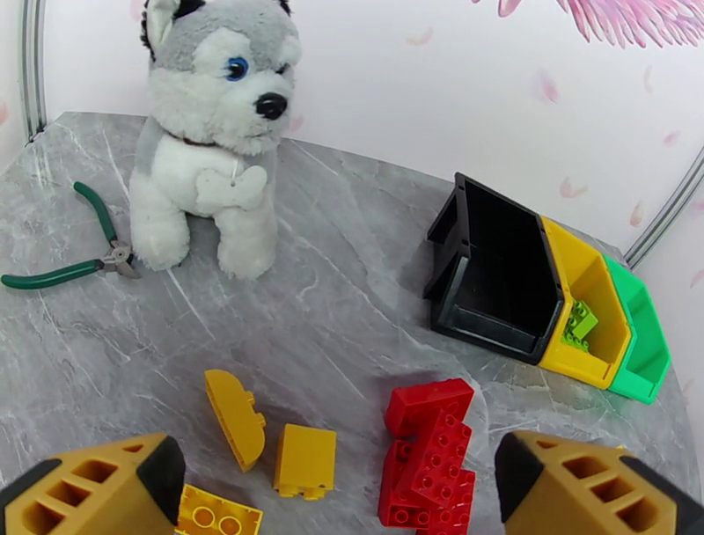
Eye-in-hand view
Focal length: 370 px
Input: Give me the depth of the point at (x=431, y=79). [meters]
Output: 0.413
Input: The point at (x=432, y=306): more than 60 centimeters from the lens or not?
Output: no
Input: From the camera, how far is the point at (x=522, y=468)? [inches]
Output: 2.9
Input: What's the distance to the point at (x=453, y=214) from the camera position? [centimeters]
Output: 37.1
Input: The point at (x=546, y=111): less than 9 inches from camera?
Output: no
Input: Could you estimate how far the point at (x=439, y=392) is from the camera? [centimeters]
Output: 25.2
